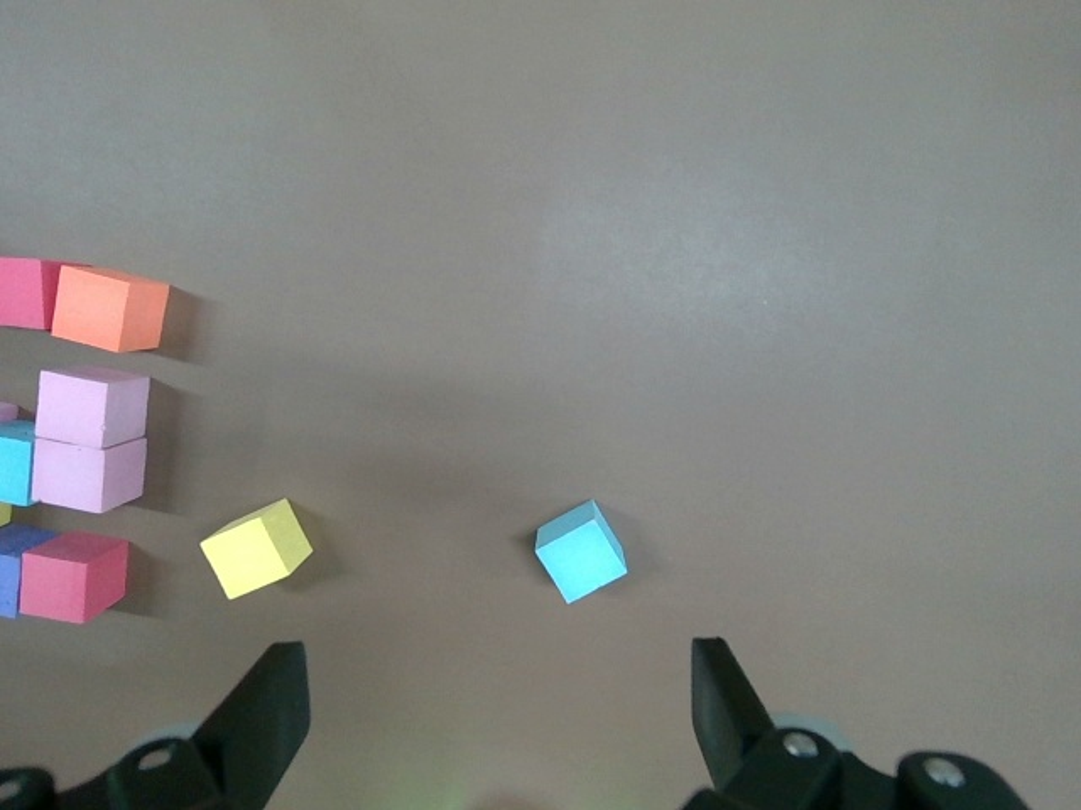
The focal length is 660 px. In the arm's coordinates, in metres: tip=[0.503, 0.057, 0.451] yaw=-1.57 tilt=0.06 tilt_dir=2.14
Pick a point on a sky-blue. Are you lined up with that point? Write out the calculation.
Sky-blue: at (581, 550)
Spot straight below the gripper: (553, 399)
Error right in the image ≈ 0.026 m
Error up in the image ≈ -0.127 m
Image right, in the arm's axes = (cos(yaw), sin(yaw)) = (cos(-1.57), sin(-1.57)) = (0.001, -1.000)
Image up, in the arm's axes = (-sin(yaw), cos(yaw)) = (1.000, 0.001)
Move = error right × image right + error up × image up = 0.026 × (0.001, -1.000) + (-0.127) × (1.000, 0.001) = (-0.127, -0.026) m
Target = tip + move = (0.503, 0.057) + (-0.127, -0.026) = (0.376, 0.031) m
Length of the move = √((-0.127)² + (-0.026)²) = 0.130 m
Lined up (within 0.02 m)? 0.130 ≥ 0.02, so no
